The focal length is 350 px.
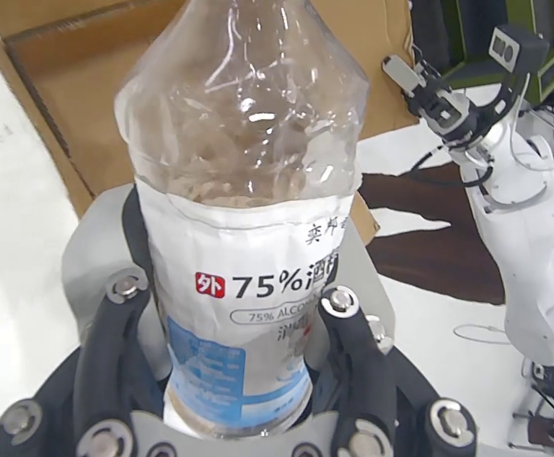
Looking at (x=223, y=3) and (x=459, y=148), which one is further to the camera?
(x=459, y=148)

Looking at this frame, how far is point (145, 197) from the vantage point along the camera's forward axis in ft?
0.277

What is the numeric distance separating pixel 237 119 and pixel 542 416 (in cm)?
572.9

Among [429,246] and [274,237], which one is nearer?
[274,237]

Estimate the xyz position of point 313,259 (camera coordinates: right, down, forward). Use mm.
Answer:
(9, 8, 91)

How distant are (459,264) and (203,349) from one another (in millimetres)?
918

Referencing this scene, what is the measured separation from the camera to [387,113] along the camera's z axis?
462mm

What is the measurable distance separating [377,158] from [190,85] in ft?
6.118

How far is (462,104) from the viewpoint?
1.432 feet

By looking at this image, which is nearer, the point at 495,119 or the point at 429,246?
the point at 495,119

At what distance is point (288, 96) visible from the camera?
0.073 m

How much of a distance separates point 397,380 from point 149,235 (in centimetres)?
7.2

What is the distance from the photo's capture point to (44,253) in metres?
0.404

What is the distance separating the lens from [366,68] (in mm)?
431

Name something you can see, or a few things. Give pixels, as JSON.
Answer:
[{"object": "clear bottle", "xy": [244, 122]}]

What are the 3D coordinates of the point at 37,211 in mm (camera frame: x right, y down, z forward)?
(-297, -20, 392)

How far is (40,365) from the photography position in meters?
0.420

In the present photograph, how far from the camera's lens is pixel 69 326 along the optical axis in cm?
43.7
